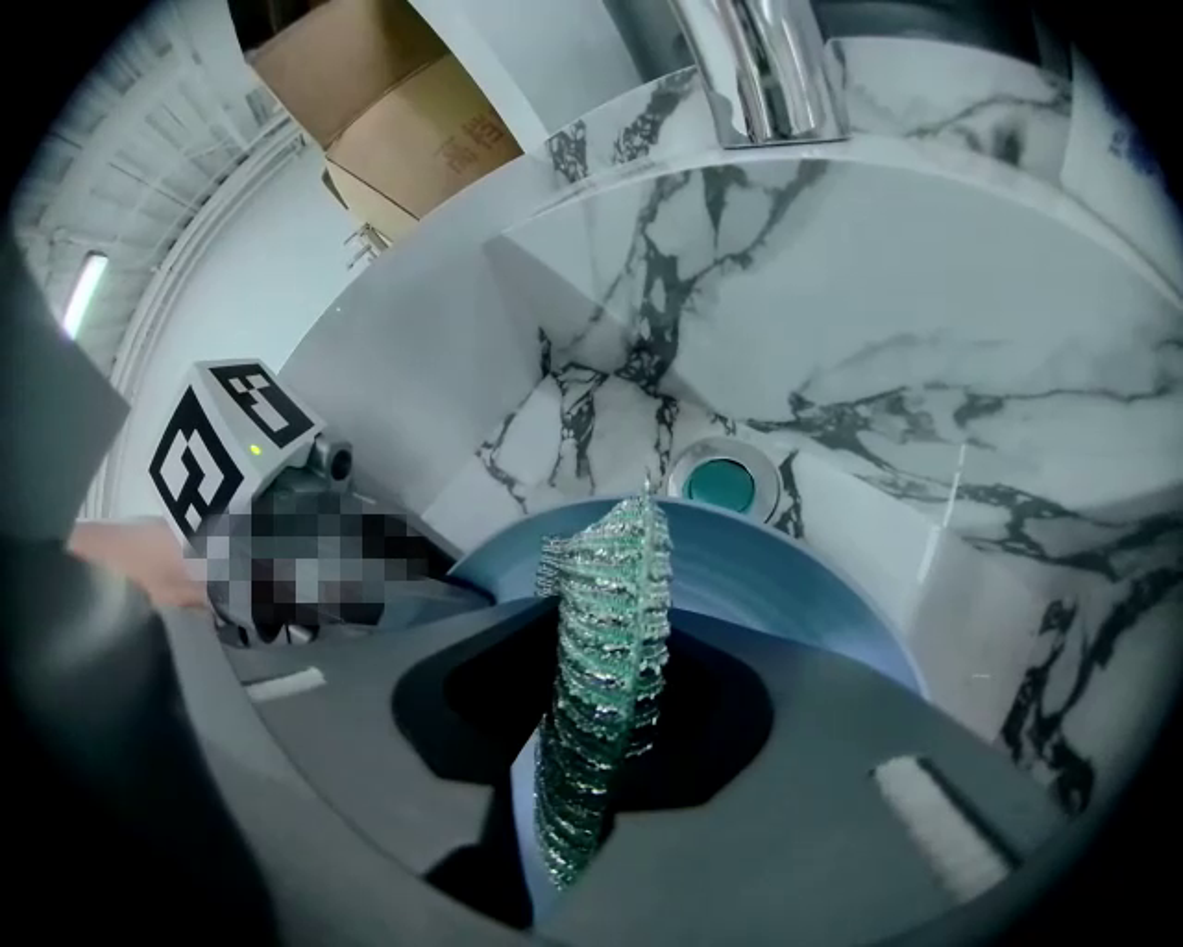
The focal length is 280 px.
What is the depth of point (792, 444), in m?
0.132
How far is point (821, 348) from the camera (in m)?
0.079
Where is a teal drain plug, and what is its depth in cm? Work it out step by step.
Pixel: (727, 485)
Edges: (693, 474), (753, 491)
Apparent span = sqrt((753 - 693)^2 + (491 - 474)^2) = 62 px
True span ≈ 3.4 cm
Depth = focal length * true span / apparent span = 280 * 3.4 / 62 = 15.4 cm
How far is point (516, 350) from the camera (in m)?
0.236
